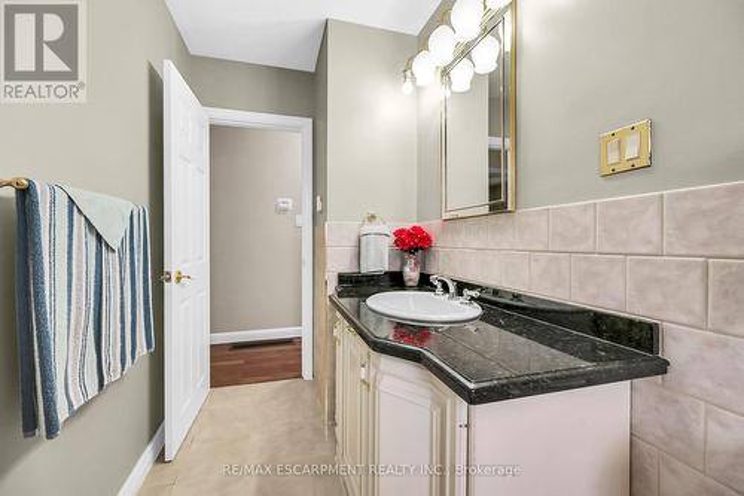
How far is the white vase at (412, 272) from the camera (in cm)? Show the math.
Opposite edges: (411, 253), (410, 287)
Physical span ≈ 19.8 cm
Span in pixels = √((411 - 410)² + (287 - 253)²) = 34 px
Focal length ≈ 310 px
Distance from the camera = focal length · physical span / span in pixels = 310 · 19.8 / 34 = 180.5 cm
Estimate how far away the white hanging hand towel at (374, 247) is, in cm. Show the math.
Opposite edges: (374, 213), (374, 273)
Physical span ≈ 34.7 cm
Span in pixels = 273 - 213 = 60 px
Distance from the camera = focal length · physical span / span in pixels = 310 · 34.7 / 60 = 179.3 cm
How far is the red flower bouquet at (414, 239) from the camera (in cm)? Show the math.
Opposite edges: (392, 239), (432, 239)
Physical span ≈ 22.5 cm
Span in pixels = 432 - 392 = 40 px
Distance from the camera = focal length · physical span / span in pixels = 310 · 22.5 / 40 = 174.4 cm
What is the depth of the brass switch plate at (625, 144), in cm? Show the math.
Opposite edges: (649, 119), (600, 175)
Physical span ≈ 18.6 cm
Span in pixels = √((649 - 600)² + (175 - 119)²) = 74 px
Distance from the camera = focal length · physical span / span in pixels = 310 · 18.6 / 74 = 77.9 cm
